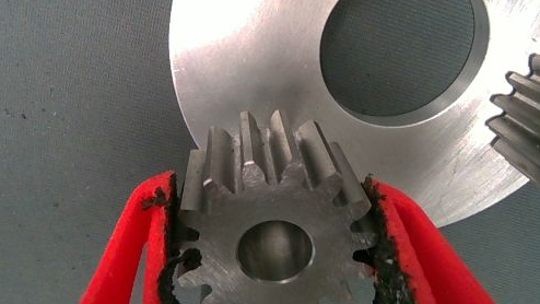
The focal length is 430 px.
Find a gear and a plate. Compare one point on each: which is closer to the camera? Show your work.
Gear: pixel (272, 235), depth ≈ 8.9 cm
Plate: pixel (231, 30), depth ≈ 12.4 cm
Depths: 8.9 < 12.4
Answer: gear
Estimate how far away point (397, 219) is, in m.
0.076
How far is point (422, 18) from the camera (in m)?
0.131
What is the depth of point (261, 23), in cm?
12.4
